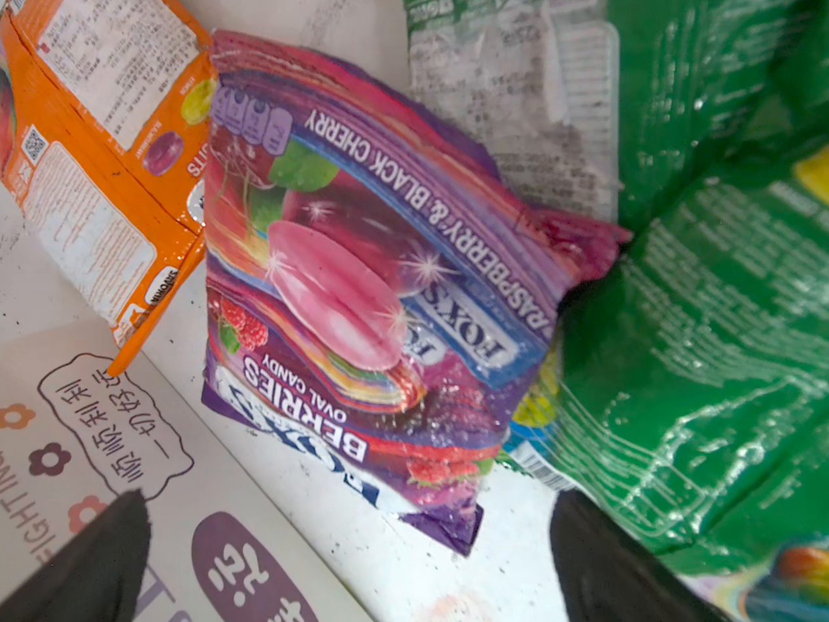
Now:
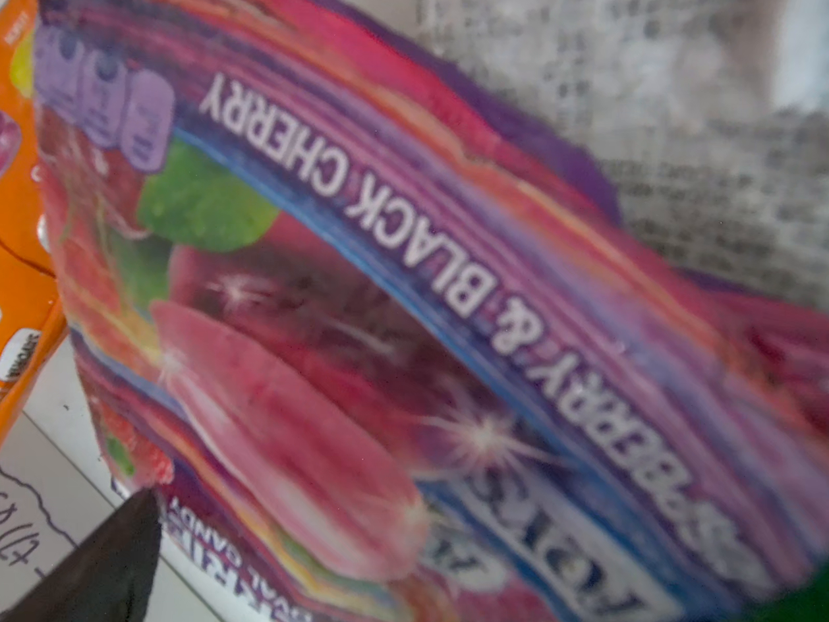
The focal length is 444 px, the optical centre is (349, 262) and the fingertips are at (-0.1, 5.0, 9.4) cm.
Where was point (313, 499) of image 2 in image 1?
[350, 321]
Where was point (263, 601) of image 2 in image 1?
[316, 413]
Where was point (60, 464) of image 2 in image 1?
[163, 383]
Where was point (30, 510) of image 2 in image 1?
[148, 406]
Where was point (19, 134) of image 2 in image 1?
[183, 145]
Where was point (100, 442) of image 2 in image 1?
[212, 336]
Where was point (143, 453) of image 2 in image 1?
[248, 329]
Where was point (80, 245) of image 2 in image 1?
[226, 200]
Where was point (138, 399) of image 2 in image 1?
[250, 291]
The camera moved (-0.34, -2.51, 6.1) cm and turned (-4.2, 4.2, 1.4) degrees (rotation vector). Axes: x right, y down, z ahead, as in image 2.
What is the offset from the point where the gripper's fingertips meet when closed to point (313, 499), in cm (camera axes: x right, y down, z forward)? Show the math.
Match in image 1: (350, 321)
Lens distortion: small
Without the rotation = (350, 321) rotated by (4.2, -4.2, -1.4) degrees = (319, 289)
Shift in y = 289 - 499 = -210 px
Pixels from centre = 289 - 262 = 27 px
Depth = (focal length * move down - pixels from centre * move ahead) / shift = (444 * (-2.51) - 27 * 6.1) / (-210) = (-1114.44 - 164.7) / (-210) = -1279.14 / (-210) = 6.1 cm
Right of the camera ~ -0.5 cm
Down from the camera ~ 3.0 cm
From the fingertips = (right, down, depth) - fingertips = (-0.5, 3.0, 6.1) - (-0.1, 5.0, 9.4) = (-0.4, -2.0, -3.3) cm
Is that point where the fingertips would close? no
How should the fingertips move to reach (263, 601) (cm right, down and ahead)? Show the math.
Match in image 1: (316, 413)
Lens distortion: small
Without the rotation = (316, 413) rotated by (4.2, -4.2, -1.4) degrees = (287, 380)
Shift in y = 380 - 601 = -221 px
Pixels from centre = 380 - 262 = 118 px
Depth = (focal length * move down - pixels from centre * move ahead) / shift = (444 * (-2.51) - 118 * 6.1) / (-221) = (-1114.44 - 719.8) / (-221) = -1834.24 / (-221) = 8.3 cm
Right of the camera ~ -1.6 cm
Down from the camera ~ 5.9 cm
From the fingertips = (right, down, depth) - fingertips = (-1.6, 5.9, 8.3) - (-0.1, 5.0, 9.4) = (-1.5, 0.9, -1.1) cm
Is that point where the fingertips would close? yes
